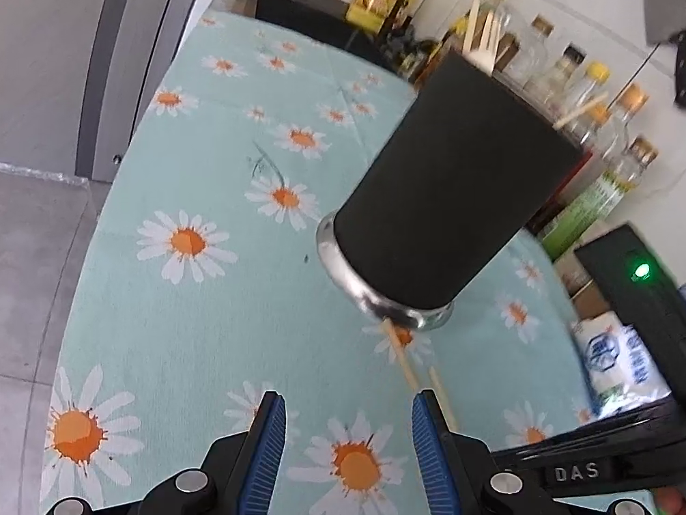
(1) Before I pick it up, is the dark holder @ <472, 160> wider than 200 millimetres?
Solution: No.
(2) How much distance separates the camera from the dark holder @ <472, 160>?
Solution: Approximately 21.0 centimetres.
